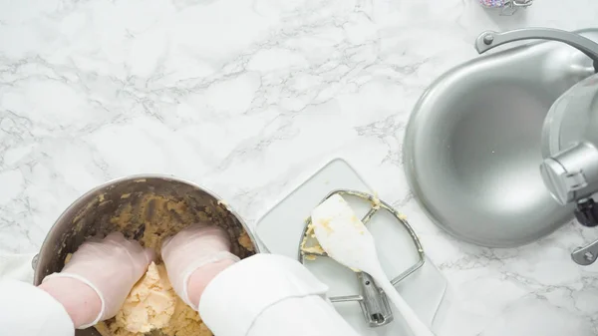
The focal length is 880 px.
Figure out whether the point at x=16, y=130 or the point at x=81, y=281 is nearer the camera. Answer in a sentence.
The point at x=81, y=281 is nearer the lens.

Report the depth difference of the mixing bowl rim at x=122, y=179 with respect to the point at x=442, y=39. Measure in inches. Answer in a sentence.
That's about -8.4 inches.

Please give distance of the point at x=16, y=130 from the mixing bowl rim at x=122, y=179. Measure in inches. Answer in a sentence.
I get 10.9 inches.

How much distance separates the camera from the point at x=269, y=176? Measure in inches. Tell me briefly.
Roughly 45.7 inches.

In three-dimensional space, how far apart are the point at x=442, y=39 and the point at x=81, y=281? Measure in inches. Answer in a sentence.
That's roughly 22.2 inches.

